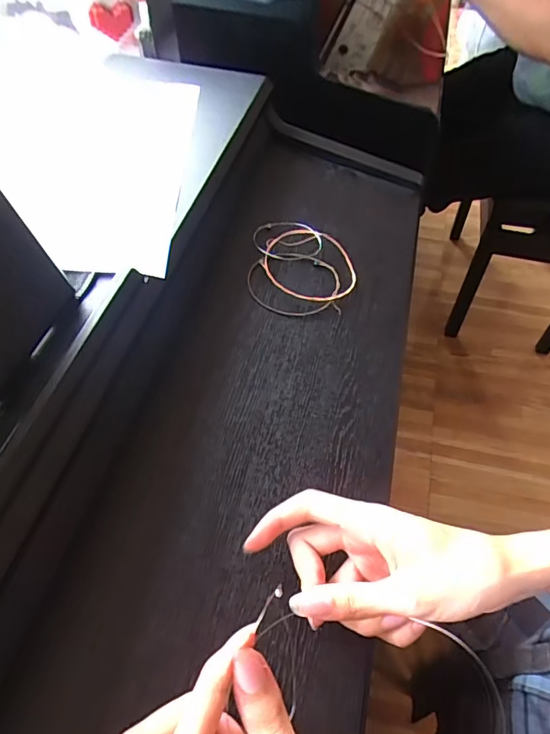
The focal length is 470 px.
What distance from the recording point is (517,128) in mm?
1025

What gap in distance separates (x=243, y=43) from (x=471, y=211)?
117.5cm

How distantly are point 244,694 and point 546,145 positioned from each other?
3.910ft

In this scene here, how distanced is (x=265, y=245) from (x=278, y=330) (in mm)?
99

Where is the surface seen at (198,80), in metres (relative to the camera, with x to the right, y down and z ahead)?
(-0.085, -0.323, 0.569)

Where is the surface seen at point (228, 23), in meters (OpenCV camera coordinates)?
(-0.063, -0.485, 0.715)

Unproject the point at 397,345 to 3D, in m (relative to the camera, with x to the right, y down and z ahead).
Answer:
(0.114, -0.020, 0.437)

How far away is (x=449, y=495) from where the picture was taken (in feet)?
3.581

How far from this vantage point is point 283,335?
1.382ft

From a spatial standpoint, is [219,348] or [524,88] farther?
[524,88]

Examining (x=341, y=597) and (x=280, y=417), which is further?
(x=280, y=417)

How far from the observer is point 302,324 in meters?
0.435

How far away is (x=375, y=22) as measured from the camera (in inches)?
44.59

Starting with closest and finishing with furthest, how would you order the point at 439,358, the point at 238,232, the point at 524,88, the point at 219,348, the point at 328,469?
the point at 328,469
the point at 219,348
the point at 238,232
the point at 524,88
the point at 439,358

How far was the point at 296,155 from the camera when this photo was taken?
58.1cm

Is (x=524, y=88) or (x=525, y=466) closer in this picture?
(x=524, y=88)

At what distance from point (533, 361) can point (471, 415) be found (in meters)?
0.291

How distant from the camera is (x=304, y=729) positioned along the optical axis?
0.251 m

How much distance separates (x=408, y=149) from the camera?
3.602ft

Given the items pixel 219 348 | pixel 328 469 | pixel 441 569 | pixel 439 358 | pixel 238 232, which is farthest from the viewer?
pixel 439 358

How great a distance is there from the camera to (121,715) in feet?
0.815

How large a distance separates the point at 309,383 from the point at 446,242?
4.984 ft

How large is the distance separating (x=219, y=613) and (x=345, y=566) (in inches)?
3.24
